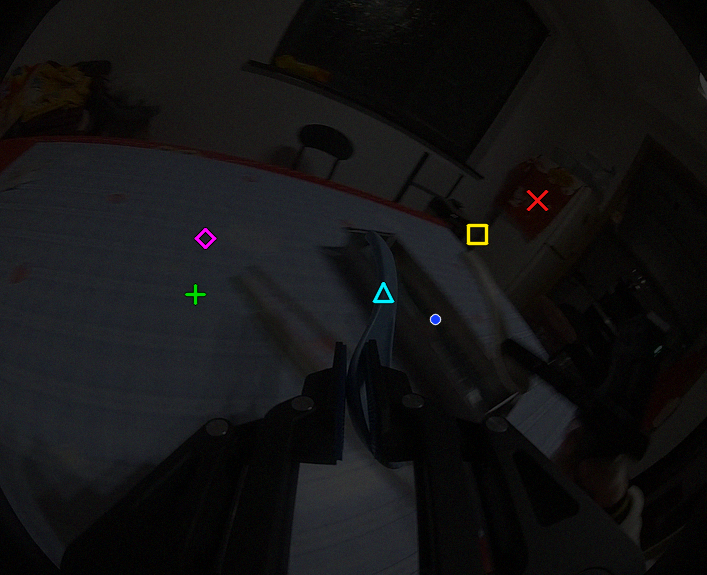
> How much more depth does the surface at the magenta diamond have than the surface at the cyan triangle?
about 12.3 centimetres
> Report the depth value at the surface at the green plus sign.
about 20.8 centimetres
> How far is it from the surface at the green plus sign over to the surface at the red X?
about 195.9 centimetres
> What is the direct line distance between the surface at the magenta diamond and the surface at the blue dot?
about 29.4 centimetres
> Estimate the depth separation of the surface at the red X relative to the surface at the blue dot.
about 113.1 centimetres
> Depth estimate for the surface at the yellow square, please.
about 206.2 centimetres
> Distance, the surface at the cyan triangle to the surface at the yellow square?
about 220.8 centimetres
